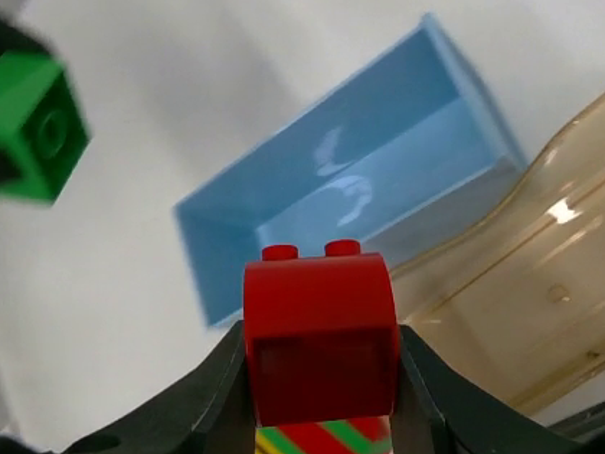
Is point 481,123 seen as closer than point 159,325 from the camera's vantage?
Yes

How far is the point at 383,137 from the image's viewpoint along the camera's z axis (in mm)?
315

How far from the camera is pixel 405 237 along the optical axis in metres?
0.25

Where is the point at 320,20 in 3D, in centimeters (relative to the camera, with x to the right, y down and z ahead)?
(1.2, -13.2, 36.8)

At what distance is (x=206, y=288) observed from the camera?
0.978 feet

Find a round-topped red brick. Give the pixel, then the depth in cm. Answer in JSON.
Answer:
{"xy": [321, 339], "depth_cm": 11.3}

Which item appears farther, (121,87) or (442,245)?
(121,87)

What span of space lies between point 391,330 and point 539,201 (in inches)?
7.09

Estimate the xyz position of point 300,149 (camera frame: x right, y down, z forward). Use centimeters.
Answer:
(-0.1, -4.0, 29.9)

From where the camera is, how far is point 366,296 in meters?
0.12

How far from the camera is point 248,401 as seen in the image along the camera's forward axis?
0.372 ft

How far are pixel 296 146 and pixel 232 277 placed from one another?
82 mm

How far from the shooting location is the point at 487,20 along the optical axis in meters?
0.30

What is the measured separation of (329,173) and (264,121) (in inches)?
2.97

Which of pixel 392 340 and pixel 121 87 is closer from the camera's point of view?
pixel 392 340

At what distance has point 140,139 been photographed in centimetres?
45.4

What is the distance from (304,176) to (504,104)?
0.376ft

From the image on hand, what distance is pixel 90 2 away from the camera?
52.3cm
